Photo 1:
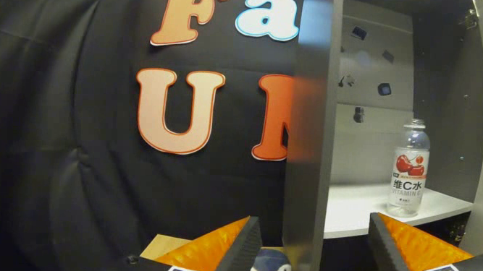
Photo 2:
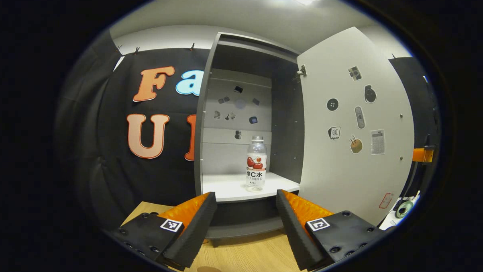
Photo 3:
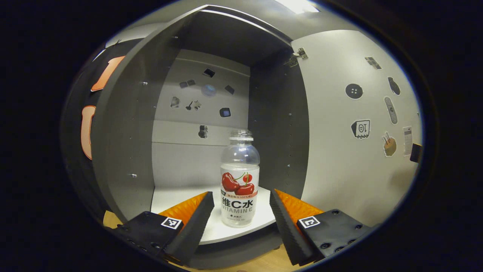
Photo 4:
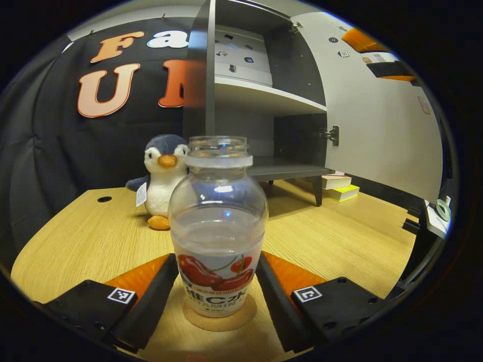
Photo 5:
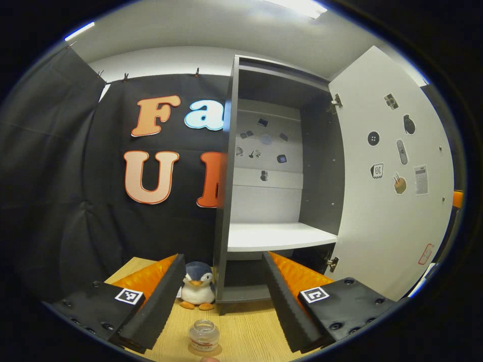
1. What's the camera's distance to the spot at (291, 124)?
72.0 cm
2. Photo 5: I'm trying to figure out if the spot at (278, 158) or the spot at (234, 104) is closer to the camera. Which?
The spot at (234, 104)
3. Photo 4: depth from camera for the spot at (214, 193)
8.7 cm
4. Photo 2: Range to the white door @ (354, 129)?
22.2 cm
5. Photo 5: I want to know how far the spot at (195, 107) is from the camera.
82.9 cm
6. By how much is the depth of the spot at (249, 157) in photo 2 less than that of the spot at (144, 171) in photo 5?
34.5 cm
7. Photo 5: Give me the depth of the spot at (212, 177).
77.9 cm
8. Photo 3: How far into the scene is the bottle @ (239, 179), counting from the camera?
16.7 cm
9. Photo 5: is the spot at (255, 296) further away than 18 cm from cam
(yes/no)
Yes
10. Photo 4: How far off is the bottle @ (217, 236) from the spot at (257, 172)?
26.2 cm
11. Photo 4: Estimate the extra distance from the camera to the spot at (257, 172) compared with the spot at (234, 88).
7.9 cm
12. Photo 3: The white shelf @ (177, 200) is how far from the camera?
25.1 cm
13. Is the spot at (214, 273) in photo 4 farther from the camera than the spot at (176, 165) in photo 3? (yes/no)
No
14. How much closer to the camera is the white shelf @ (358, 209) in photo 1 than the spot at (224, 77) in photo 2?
25.9 cm
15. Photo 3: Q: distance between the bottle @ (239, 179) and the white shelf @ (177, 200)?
22.4 cm
